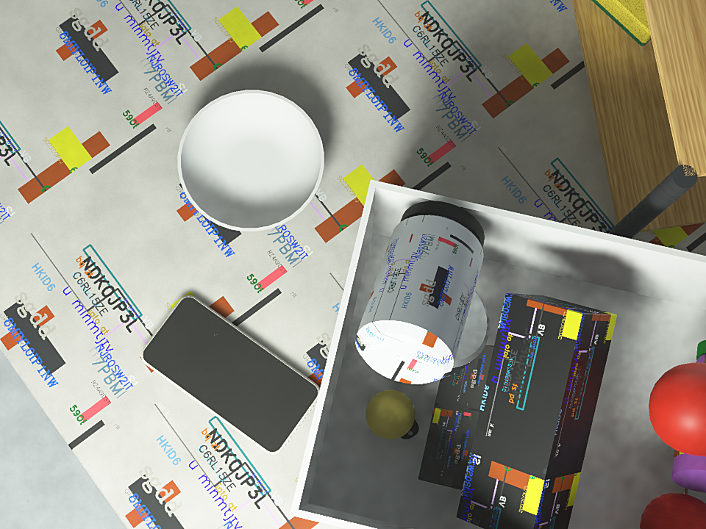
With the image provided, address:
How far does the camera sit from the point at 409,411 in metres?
0.960

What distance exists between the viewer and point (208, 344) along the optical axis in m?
1.003

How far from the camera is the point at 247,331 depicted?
101.4cm

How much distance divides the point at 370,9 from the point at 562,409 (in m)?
0.444

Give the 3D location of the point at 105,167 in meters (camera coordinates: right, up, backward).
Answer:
(-0.230, 0.090, -1.042)

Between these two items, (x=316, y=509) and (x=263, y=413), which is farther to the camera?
(x=263, y=413)

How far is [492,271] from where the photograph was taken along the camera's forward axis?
1020mm

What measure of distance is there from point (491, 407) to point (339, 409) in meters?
0.177

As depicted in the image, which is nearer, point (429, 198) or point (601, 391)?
point (429, 198)

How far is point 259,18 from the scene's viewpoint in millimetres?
1068

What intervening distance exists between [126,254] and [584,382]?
17.00 inches

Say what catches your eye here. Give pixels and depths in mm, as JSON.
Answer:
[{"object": "phone", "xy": [231, 374], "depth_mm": 999}, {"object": "box", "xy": [535, 414], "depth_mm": 847}]

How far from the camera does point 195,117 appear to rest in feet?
3.332

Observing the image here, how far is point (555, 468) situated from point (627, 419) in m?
0.171

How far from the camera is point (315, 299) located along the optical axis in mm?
1019

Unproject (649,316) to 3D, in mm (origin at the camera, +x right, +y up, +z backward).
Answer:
(268, -47, -1012)

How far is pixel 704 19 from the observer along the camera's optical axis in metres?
0.844
